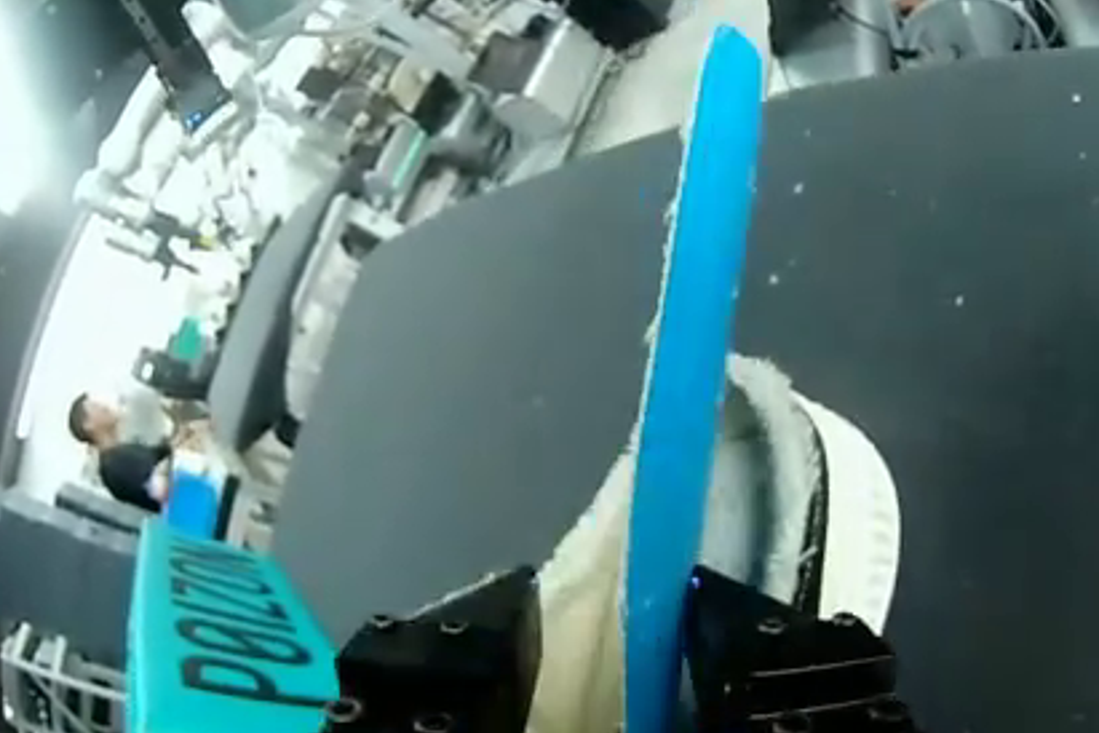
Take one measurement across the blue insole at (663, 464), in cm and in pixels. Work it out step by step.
Actual size ≈ 1.4 cm
Opposite edges: (636, 461), (713, 470)
Size in the image = sqrt((713 - 636)^2 + (470 - 461)^2) = 78 px
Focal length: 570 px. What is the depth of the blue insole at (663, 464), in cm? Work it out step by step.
Depth = focal length * actual size / size in the image = 570 * 1.4 / 78 = 10.2 cm
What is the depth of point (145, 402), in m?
3.47
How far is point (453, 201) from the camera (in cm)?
232.4
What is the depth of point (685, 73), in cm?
163.4
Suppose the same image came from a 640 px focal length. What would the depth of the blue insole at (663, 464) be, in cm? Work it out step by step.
Depth = focal length * actual size / size in the image = 640 * 1.4 / 78 = 11.5 cm
